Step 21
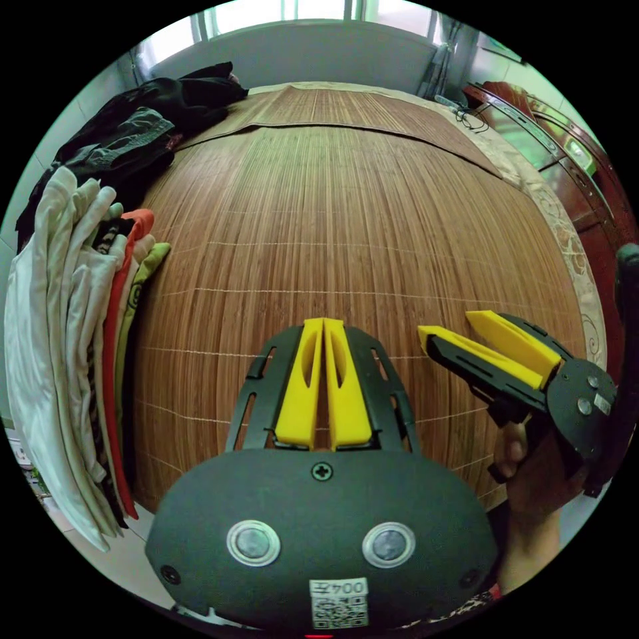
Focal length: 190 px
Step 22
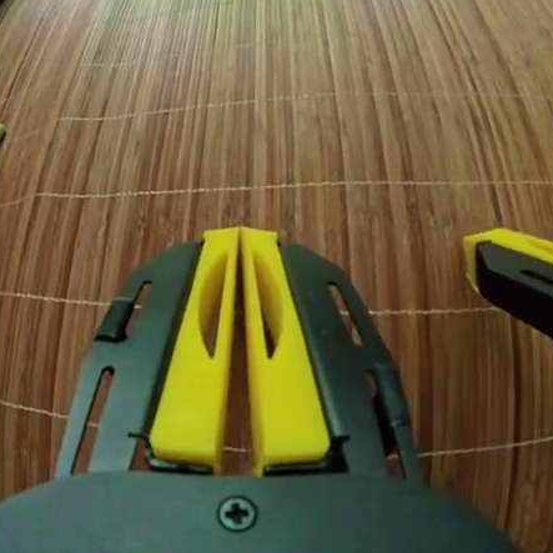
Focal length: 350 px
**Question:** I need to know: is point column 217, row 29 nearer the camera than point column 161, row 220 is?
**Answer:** no

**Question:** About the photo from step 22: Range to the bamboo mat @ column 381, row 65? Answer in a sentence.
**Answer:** I'd estimate 26.2cm.

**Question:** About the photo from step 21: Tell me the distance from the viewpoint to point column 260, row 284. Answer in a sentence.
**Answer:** It's roughly 25.8cm from the lens.

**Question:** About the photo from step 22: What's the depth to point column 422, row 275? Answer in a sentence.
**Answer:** The depth is 22.3cm.

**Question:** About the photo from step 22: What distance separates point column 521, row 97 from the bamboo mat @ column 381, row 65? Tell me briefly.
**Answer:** Approximately 12.8cm.

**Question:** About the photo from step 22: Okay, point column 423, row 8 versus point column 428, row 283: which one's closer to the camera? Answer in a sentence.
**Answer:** Point column 428, row 283 sits closer.

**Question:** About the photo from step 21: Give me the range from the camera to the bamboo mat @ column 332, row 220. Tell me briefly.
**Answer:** Maybe 29.0cm.

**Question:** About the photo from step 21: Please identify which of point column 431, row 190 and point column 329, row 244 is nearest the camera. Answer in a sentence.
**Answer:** It looks like point column 329, row 244 is nearer.

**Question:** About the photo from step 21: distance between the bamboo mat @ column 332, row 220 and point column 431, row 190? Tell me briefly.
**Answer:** Roughly 27.1cm in a straight line.

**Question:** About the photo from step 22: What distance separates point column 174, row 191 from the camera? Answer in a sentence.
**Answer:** Its depth is about 26.0cm.

